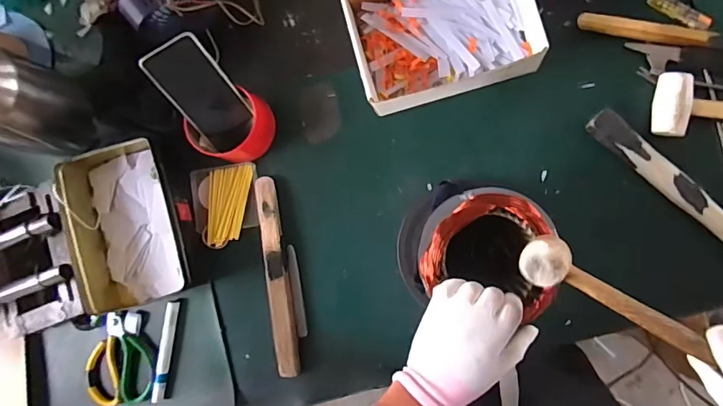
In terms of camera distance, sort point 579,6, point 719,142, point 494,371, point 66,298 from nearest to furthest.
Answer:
point 494,371 < point 719,142 < point 579,6 < point 66,298

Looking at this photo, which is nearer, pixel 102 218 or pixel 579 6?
pixel 579 6

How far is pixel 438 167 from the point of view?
0.637 metres

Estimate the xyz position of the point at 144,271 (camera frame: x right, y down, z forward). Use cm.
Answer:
(-30.7, 9.7, 69.6)

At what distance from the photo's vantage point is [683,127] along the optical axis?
54.4cm

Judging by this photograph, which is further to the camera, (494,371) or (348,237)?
(348,237)

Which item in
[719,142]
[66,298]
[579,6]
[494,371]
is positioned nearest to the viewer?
[494,371]

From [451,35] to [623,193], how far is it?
32.9cm

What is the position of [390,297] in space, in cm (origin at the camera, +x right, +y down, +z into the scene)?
(4.4, 13.5, 64.4)

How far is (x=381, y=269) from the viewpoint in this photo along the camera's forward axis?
65.1cm

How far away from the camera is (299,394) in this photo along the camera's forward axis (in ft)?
2.189

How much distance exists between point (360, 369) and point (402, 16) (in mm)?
501

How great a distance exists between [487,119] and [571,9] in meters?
0.206

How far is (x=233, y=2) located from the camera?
676 mm

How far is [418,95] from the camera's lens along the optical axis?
1.962 ft

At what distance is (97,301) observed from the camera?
26.81 inches

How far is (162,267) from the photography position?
68.6 cm

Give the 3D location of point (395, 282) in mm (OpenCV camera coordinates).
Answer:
(51, 113, 644)

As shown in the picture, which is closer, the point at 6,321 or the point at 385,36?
the point at 385,36

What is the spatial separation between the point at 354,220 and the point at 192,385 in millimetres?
336

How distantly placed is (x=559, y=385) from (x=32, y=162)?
0.992 metres

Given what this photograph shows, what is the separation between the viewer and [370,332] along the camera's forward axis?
648 millimetres

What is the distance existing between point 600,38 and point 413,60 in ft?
0.873
